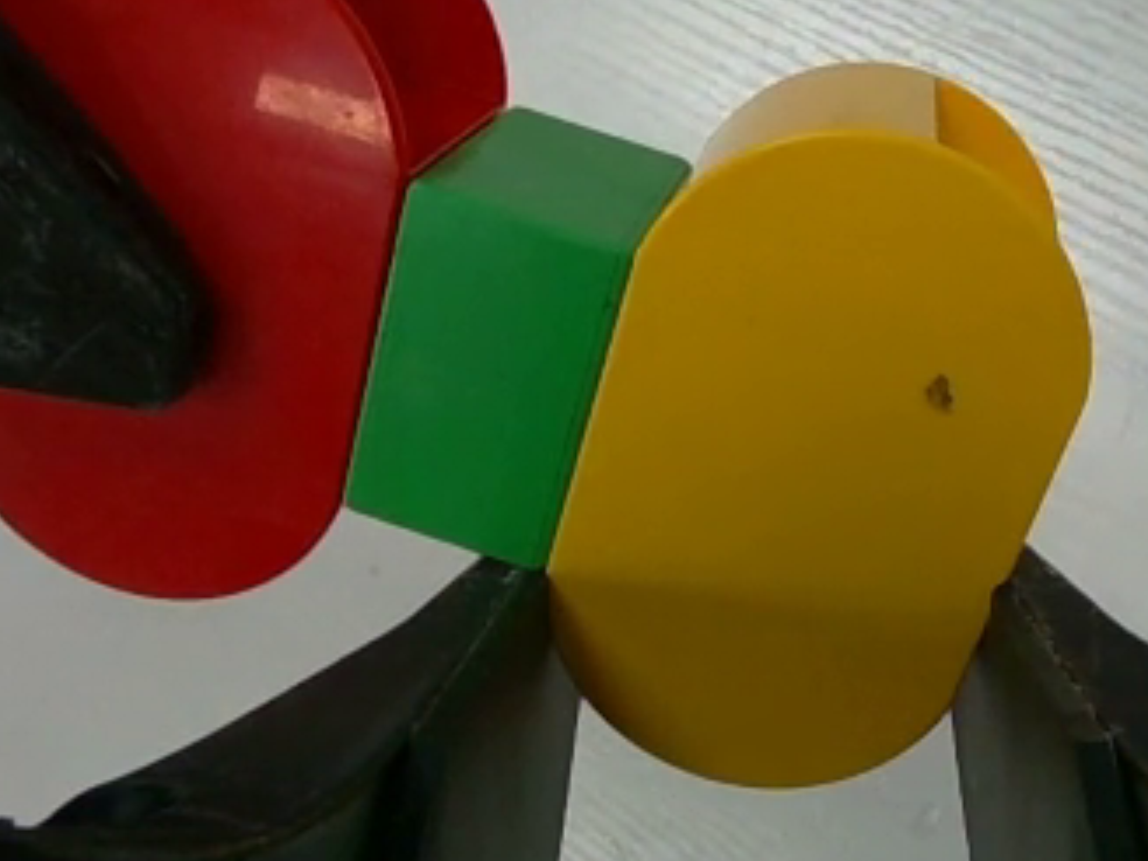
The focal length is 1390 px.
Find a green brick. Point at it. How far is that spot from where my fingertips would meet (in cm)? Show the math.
Where the fingertips would meet: at (762, 548), depth: about 14.9 cm
Green brick: at (519, 229), depth: about 11.2 cm
Ahead = object depth - fingertip depth = 11.2 - 14.9 = -3.7 cm
Right of the fingertips: about -2.0 cm
Down from the fingertips: about -3.1 cm
Total distance = sqrt(ahead^2 + right^2 + down^2) = sqrt((-3.7)^2 + (-2.0)^2 + (-3.1)^2) = 5.2 cm
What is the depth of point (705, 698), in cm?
12.5
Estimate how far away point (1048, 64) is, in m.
0.273
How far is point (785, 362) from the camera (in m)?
0.112
